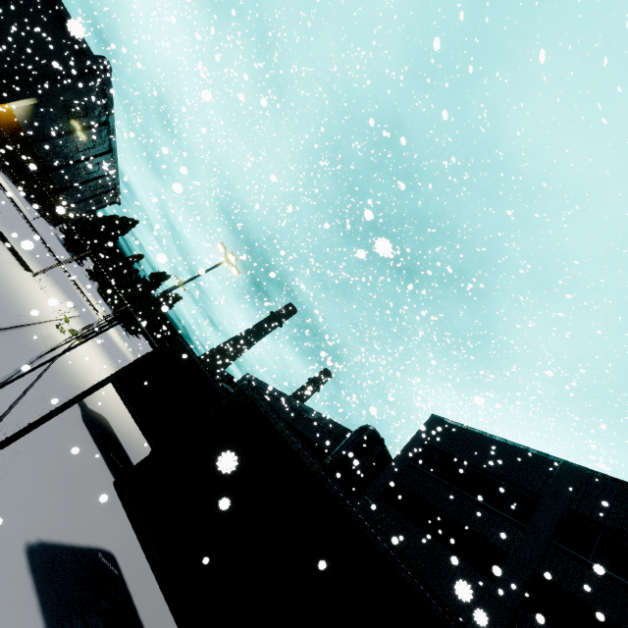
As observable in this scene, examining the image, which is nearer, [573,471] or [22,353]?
[22,353]

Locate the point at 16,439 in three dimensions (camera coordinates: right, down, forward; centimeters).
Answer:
(-227, 95, 239)

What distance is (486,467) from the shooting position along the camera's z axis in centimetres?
1772

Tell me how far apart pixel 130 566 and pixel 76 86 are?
4962cm

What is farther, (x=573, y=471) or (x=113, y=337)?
(x=113, y=337)

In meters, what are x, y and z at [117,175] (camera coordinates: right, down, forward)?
(-40.02, -28.24, 63.88)

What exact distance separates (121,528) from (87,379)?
323 inches

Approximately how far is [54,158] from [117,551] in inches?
2462

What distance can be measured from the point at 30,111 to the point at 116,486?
5142cm

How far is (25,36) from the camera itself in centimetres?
3466

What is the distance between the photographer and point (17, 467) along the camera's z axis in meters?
5.89

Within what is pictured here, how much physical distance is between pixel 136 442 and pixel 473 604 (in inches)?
640

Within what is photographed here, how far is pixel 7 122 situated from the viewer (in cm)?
3688

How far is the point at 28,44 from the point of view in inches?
1372

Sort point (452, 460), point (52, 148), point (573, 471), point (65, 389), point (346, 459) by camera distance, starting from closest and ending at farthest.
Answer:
point (65, 389)
point (573, 471)
point (452, 460)
point (346, 459)
point (52, 148)

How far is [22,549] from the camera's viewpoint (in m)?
4.76

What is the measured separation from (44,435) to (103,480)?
229 centimetres

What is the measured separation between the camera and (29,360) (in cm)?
941

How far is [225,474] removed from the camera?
215 inches

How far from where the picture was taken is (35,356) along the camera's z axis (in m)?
10.1

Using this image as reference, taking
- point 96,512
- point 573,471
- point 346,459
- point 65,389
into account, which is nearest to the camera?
point 96,512

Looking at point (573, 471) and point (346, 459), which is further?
point (346, 459)

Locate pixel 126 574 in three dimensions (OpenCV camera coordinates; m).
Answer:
(-4.10, 5.68, 6.85)
